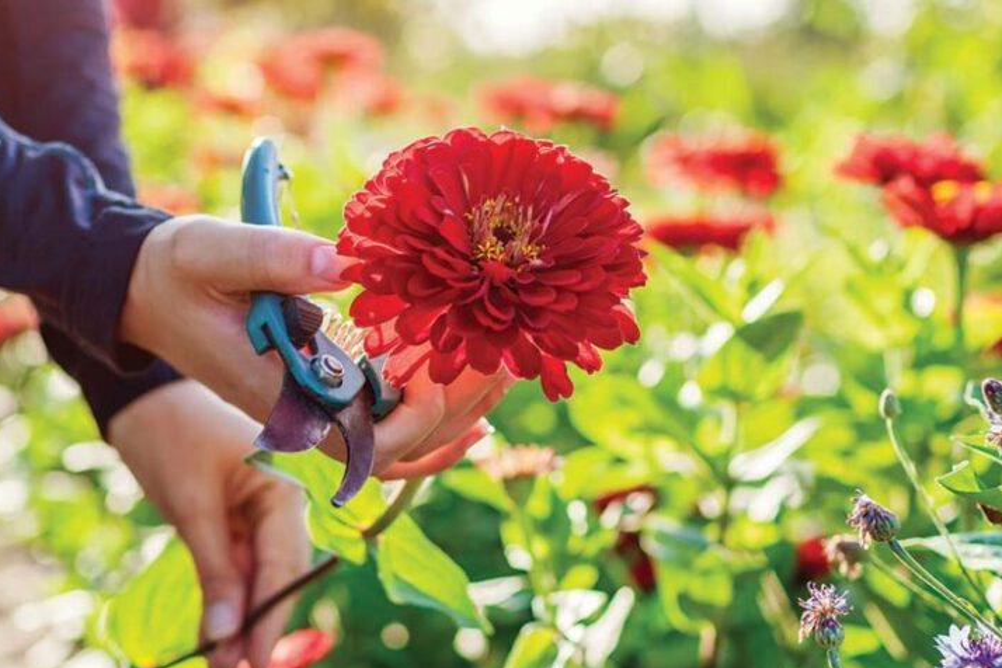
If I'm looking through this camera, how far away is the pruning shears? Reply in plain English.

The pruning shears appears at a camera distance of 1.29 m.

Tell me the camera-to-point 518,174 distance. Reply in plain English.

Relative to the camera, point 518,174 sits at a depth of 1.23 m.

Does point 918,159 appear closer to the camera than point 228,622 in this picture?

No.

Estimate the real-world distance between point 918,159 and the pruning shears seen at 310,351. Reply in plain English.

From point 918,159 to the pruning shears seen at 310,351 it is 0.74 m.

